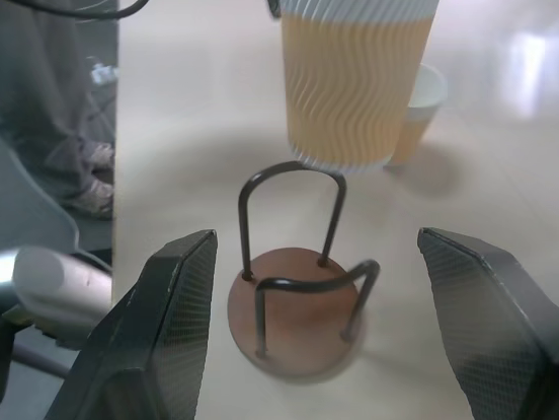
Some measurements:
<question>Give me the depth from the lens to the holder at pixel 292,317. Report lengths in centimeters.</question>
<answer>~30.1 centimeters</answer>
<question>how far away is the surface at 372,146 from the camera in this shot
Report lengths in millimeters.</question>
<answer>~181 millimeters</answer>
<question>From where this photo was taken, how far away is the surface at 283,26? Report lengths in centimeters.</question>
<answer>~16.3 centimeters</answer>
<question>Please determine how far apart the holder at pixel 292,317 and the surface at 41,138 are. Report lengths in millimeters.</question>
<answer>~922 millimeters</answer>
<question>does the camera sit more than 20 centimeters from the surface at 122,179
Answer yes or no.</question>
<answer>Yes</answer>
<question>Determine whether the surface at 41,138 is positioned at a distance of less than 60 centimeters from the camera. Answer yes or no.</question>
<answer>No</answer>
